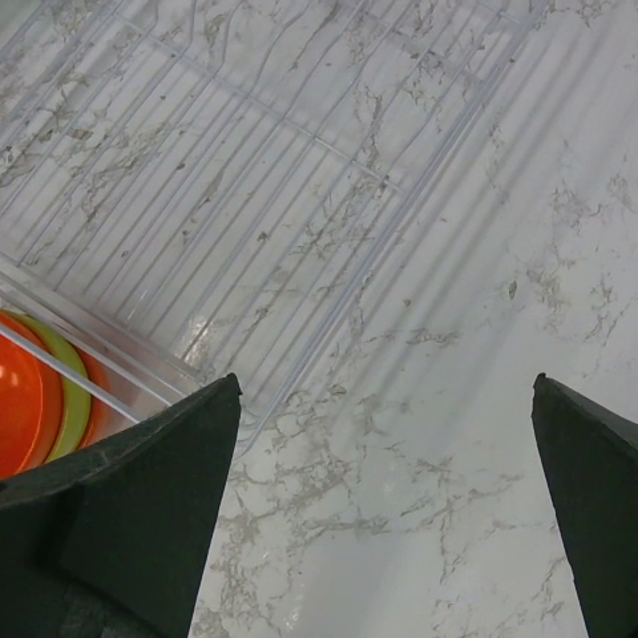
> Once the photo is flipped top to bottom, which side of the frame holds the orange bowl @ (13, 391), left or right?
Left.
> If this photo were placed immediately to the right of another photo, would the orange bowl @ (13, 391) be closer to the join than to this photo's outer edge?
Yes.
